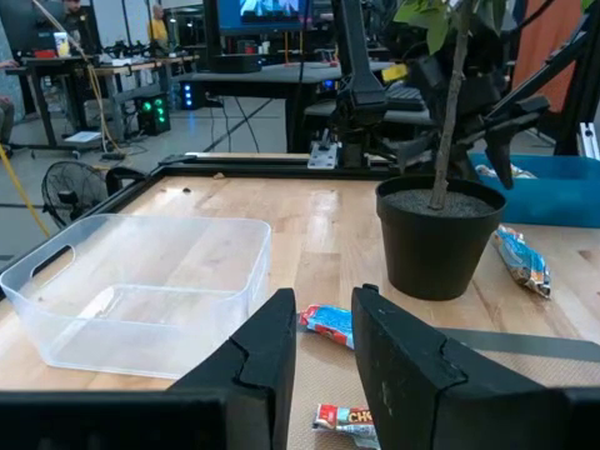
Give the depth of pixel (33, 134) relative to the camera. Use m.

Pixel (33, 134) sits about 3.780 m away.

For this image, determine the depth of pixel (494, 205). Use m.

Estimated at 0.413 m.

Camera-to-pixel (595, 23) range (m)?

0.667 m, roughly.

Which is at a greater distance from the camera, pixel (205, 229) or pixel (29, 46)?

I think pixel (29, 46).

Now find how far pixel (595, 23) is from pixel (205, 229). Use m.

Somewhere around 0.702 m.

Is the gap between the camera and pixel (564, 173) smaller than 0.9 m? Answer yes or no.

Yes

